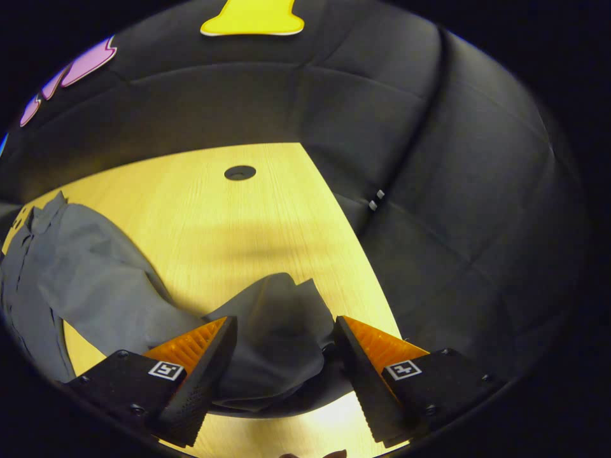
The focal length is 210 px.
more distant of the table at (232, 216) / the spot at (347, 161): The spot at (347, 161)
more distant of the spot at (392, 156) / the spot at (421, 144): The spot at (392, 156)
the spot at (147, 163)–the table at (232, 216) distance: 313 millimetres
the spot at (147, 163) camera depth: 331 millimetres
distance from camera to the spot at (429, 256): 370 millimetres
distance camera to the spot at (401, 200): 408 millimetres
